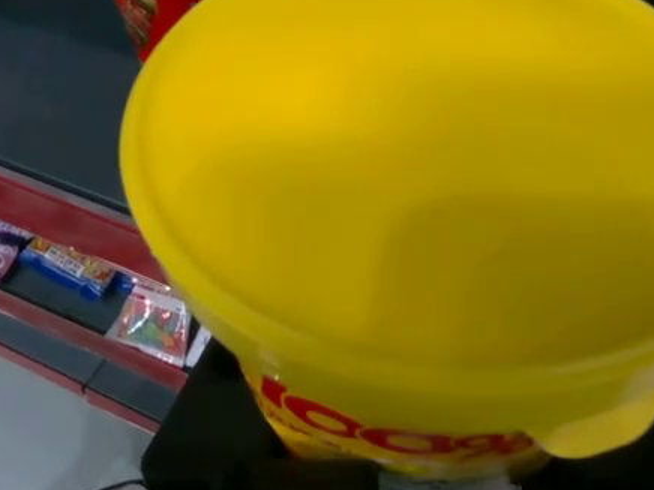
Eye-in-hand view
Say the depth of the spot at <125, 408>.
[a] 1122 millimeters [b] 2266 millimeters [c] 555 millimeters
[a] 1122 millimeters
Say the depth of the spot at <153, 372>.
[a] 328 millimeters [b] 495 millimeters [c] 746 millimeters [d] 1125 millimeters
[c] 746 millimeters
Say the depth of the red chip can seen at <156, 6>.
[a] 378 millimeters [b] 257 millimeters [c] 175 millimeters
[a] 378 millimeters
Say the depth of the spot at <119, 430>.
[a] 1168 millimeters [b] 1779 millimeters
[a] 1168 millimeters
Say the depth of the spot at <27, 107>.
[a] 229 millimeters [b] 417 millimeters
[b] 417 millimeters
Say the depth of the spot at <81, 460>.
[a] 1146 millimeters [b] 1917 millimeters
[a] 1146 millimeters
